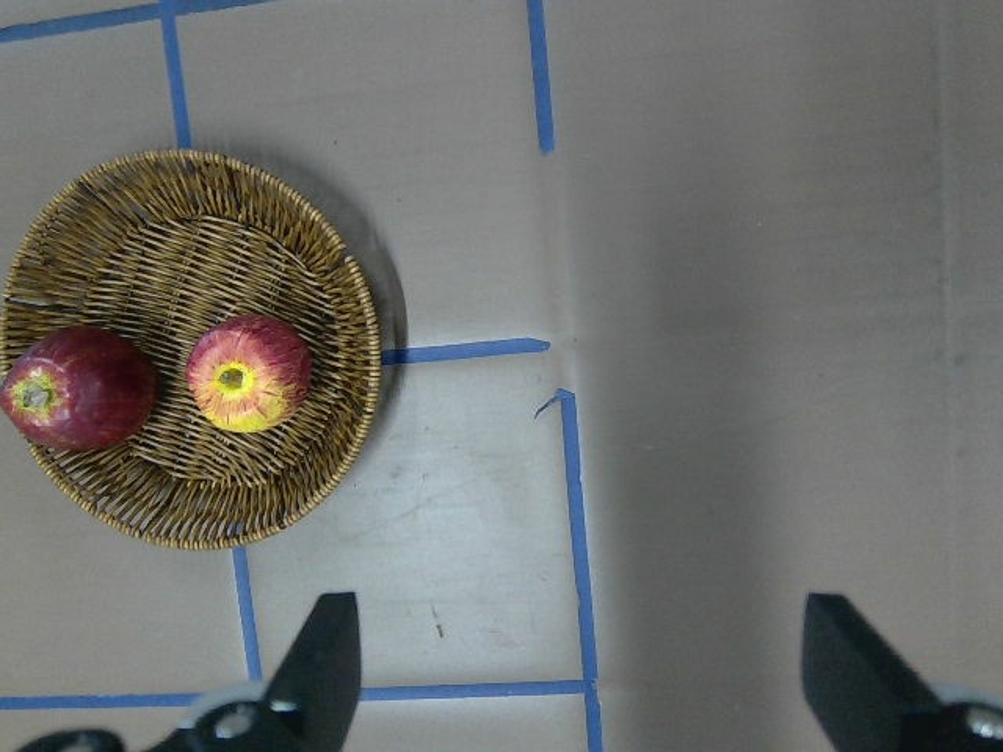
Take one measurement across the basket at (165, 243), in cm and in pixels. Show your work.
Real size ≈ 25.0 cm
Opposite edges: (190, 151), (190, 549)
Size in pixels = 549 - 151 = 398 px
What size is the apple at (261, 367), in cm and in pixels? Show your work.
Real size ≈ 7.0 cm
Opposite edges: (195, 400), (306, 345)
Size in pixels = √((306 - 195)² + (400 - 345)²) = 124 px
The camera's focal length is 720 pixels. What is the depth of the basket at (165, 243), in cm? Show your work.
Distance = focal length × real size / size in pixels = 720 × 25.0 / 398 = 45.2 cm
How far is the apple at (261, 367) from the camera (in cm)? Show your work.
Distance = focal length × real size / size in pixels = 720 × 7.0 / 124 = 40.6 cm
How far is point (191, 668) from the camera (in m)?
0.515
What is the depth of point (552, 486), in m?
0.479
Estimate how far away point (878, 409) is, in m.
0.456
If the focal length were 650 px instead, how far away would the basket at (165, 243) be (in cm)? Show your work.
Distance = focal length × real size / size in pixels = 650 × 25.0 / 398 = 40.8 cm
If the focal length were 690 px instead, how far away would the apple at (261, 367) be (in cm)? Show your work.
Distance = focal length × real size / size in pixels = 690 × 7.0 / 124 = 39.0 cm
